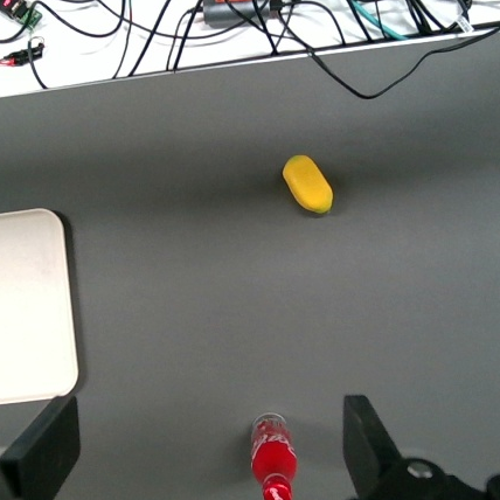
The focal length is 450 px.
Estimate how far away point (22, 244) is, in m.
0.65
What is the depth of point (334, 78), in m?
0.65
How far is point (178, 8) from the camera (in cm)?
66.6
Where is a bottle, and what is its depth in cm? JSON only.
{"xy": [273, 458], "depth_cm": 48.8}
